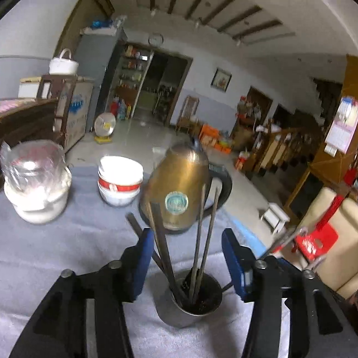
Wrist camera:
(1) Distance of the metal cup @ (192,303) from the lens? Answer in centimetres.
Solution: 19.5 cm.
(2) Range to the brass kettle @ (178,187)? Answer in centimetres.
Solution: 36.0 cm.
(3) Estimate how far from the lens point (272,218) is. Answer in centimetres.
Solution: 167.2 cm.
